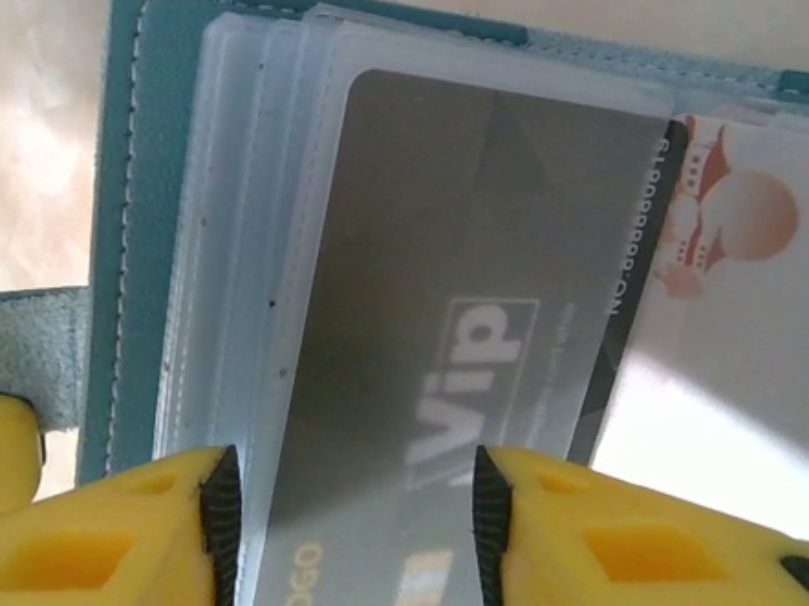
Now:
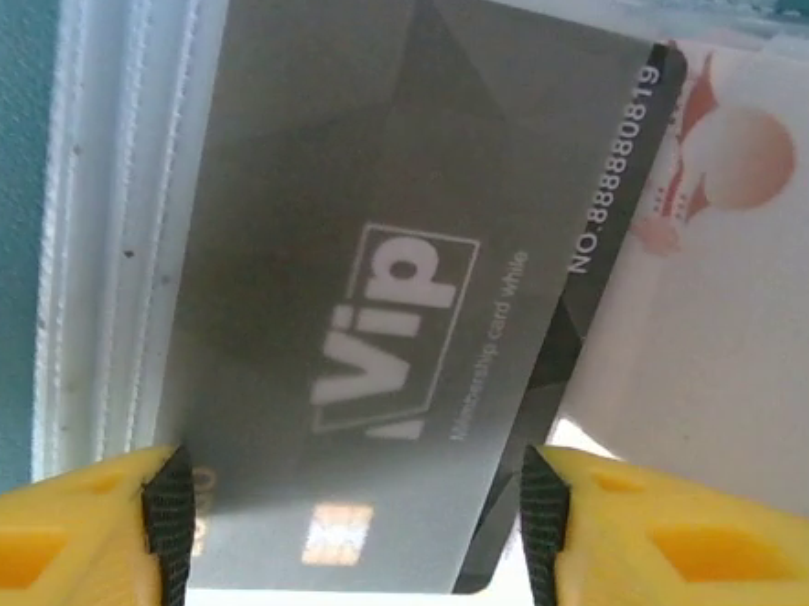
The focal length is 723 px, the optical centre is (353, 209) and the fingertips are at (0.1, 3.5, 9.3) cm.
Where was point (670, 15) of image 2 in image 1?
[686, 94]
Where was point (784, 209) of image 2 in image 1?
[791, 259]
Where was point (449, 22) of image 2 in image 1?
[515, 119]
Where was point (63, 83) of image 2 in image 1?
[194, 166]
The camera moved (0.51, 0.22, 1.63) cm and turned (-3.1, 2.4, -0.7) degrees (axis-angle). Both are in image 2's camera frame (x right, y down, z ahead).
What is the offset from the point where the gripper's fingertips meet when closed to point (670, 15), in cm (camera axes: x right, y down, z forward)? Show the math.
In image 1: (686, 94)
Lens distortion: small
Without the rotation = (686, 94) rotated by (3.1, -2.4, 0.7) degrees = (655, 60)
Disparity in y = 60 - 15 = 45 px
Pixels from centre = 60 - 209 = -149 px
Depth = (focal length * move down - pixels from centre * move ahead) / disparity = (723 * 0.22 - (-149) * 1.63) / 45 = (159.06 - (-242.87)) / 45 = 401.93 / 45 = 8.9 cm
Right of the camera = (x - centre x) * depth / focal length = (670 - 353) * 8.9 / 723 = 3.9 cm
Down from the camera = (y - centre y) * depth / focal length = (15 - 209) * 8.9 / 723 = -2.4 cm
Offset = (right, down, depth) - fingertips = (3.9, -2.4, 8.9) - (0.1, 3.5, 9.3) = (3.8, -5.9, -0.4) cm
Between the fingers? no
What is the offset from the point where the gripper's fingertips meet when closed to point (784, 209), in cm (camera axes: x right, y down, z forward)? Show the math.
In image 1: (791, 259)
Lens distortion: small
Without the rotation = (791, 259) rotated by (3.1, -2.4, 0.7) degrees = (749, 224)
Disparity in x = 749 - 784 = -35 px
Pixels from centre = 749 - 353 = 396 px
Depth = (focal length * move right - pixels from centre * move ahead) / disparity = (723 * 0.51 - 396 * 1.63) / (-35) = (368.73 - 645.48) / (-35) = -276.75 / (-35) = 7.9 cm
Right of the camera = (x - centre x) * depth / focal length = (784 - 353) * 7.9 / 723 = 4.7 cm
Down from the camera = (y - centre y) * depth / focal length = (209 - 209) * 7.9 / 723 = 0.0 cm
Offset = (right, down, depth) - fingertips = (4.7, 0.0, 7.9) - (0.1, 3.5, 9.3) = (4.6, -3.5, -1.4) cm
Between the fingers? no
